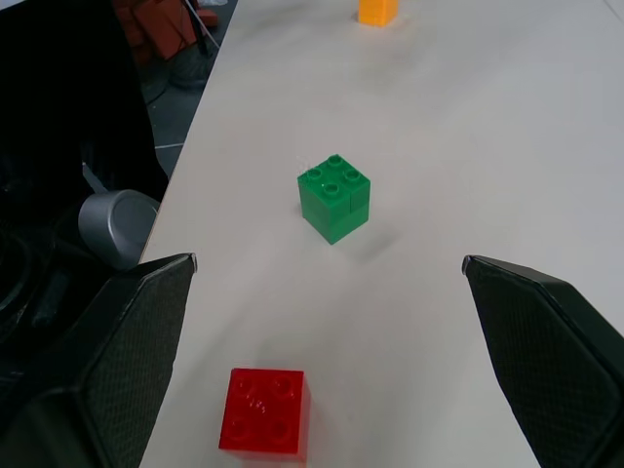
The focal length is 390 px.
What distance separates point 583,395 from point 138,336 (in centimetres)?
7.5

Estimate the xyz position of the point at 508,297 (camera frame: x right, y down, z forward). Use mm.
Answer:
(43, 14, 81)

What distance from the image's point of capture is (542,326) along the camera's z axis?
0.228 feet

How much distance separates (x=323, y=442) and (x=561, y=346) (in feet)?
0.425

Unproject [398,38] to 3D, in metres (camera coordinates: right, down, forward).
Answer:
(0.093, -0.199, 0.387)

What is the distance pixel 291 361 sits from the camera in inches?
7.43

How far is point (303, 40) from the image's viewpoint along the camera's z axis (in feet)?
1.300

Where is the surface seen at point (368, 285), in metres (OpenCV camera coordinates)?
(0.034, 0.029, 0.215)

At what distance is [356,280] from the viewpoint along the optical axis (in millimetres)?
218

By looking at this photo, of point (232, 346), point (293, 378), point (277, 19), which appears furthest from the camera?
point (277, 19)

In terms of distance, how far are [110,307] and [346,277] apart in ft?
0.540

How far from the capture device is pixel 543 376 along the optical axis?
0.225ft

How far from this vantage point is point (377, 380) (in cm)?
17.8

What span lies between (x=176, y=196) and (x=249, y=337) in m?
0.122

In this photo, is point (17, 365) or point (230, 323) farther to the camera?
point (17, 365)

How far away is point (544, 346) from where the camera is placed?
0.069m

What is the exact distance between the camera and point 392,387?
0.175m

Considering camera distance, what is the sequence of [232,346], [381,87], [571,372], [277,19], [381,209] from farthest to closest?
[277,19] → [381,87] → [381,209] → [232,346] → [571,372]

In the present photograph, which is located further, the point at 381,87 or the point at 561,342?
the point at 381,87

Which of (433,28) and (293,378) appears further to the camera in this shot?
(433,28)

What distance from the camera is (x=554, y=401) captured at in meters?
0.066

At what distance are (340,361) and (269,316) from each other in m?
0.045

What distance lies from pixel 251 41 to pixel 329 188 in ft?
0.895
